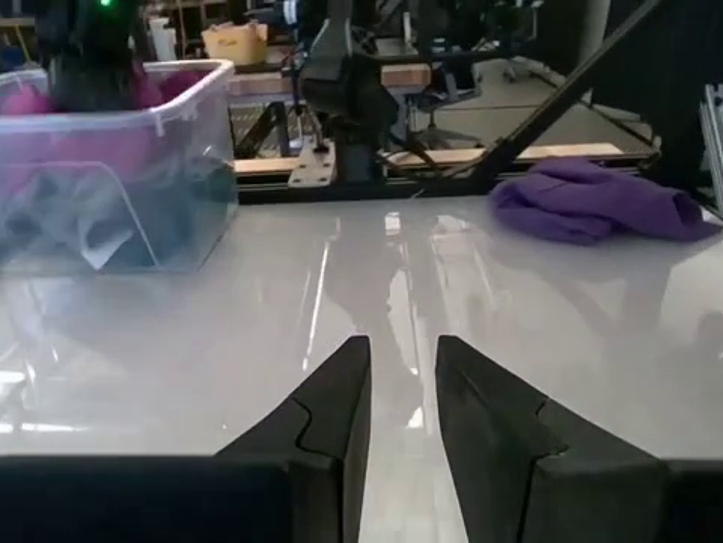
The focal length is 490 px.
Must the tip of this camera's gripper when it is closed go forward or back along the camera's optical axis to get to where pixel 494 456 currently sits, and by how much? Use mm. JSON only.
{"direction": "back", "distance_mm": 39}

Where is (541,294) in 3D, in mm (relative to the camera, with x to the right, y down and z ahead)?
(141, 18, 380)

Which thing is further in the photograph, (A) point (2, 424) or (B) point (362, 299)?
(B) point (362, 299)

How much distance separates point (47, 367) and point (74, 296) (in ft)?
0.32

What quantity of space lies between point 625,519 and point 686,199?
0.49 meters

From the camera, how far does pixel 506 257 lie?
43.3cm

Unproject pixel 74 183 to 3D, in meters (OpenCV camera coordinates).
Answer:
(-0.237, -0.073, 0.401)

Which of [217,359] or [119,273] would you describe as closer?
[217,359]

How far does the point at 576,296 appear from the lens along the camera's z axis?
0.38m

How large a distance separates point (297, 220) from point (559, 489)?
19.26 inches

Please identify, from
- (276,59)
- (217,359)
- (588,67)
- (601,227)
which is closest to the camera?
(217,359)

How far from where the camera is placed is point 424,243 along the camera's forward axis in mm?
465

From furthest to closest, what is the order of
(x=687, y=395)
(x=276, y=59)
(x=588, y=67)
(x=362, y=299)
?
(x=276, y=59) → (x=588, y=67) → (x=362, y=299) → (x=687, y=395)

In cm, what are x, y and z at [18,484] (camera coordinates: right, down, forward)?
(-2.4, 1.5, 3.4)

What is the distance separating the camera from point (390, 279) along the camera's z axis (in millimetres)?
411

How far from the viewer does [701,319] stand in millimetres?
342

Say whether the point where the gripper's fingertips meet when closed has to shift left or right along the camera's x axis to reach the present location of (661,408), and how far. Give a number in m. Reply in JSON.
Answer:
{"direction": "right", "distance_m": 0.161}

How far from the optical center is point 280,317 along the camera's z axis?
0.37m

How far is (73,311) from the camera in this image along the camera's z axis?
397 mm

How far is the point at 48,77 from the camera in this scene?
37.0 cm

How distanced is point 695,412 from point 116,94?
1.481 ft

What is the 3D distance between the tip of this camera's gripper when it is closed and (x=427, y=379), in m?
0.21

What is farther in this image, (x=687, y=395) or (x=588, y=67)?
(x=588, y=67)

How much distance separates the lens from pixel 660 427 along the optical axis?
0.26m

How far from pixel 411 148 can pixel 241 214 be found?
0.739 ft

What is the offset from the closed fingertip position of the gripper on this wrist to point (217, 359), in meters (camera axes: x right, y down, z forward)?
(-0.110, 0.041, 0.226)

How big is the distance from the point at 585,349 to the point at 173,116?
34.2 cm
